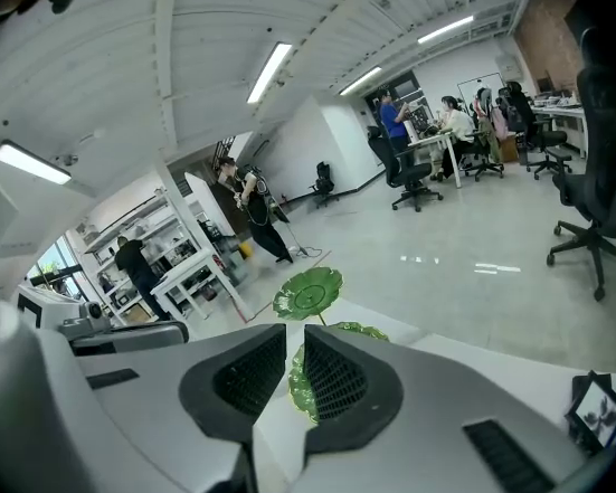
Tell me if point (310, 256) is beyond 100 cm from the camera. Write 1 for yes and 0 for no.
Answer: 1
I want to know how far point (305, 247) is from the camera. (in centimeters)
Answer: 247.4 cm
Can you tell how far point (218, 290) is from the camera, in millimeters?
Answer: 2501 mm
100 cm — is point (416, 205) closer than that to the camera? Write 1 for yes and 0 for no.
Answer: 0
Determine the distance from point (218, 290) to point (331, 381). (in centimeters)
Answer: 289.9 cm
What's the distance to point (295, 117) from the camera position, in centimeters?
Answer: 396.7 cm
